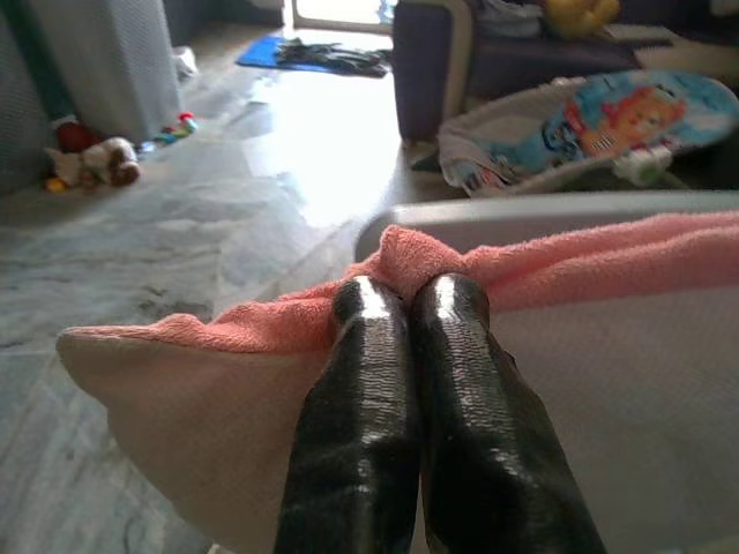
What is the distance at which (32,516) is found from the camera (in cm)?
76.8

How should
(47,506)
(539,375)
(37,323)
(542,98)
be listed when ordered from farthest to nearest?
(542,98) > (37,323) > (47,506) > (539,375)

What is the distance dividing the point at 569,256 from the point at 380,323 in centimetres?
5.2

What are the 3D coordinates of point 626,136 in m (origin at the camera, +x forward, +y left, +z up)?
(1.148, -0.615, 0.352)

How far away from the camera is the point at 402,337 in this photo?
7.5 cm

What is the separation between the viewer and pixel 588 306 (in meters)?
0.104

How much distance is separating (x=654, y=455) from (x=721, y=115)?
1.244 meters

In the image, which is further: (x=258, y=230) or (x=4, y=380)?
(x=258, y=230)

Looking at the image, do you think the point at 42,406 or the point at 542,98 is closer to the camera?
the point at 42,406

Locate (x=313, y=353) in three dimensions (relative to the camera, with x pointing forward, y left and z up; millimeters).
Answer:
(105, 14, -16)

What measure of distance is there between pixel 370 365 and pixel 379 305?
0.064ft

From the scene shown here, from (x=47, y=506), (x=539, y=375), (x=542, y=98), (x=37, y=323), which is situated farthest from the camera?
(x=542, y=98)

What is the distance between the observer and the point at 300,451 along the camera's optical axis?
6.0 centimetres

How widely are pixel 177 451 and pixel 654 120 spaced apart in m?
1.316

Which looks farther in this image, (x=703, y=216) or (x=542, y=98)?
(x=542, y=98)

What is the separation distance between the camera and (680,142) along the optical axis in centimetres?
102.7

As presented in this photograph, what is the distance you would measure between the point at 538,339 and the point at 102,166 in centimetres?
152.4

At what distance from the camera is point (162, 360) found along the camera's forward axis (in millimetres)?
110

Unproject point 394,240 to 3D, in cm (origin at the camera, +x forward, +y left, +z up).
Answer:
(9.9, -0.4, 0.8)

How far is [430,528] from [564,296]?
60 mm

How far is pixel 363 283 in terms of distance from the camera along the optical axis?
93 millimetres

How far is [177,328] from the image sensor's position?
11.3 centimetres

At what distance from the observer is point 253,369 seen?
10.6 cm
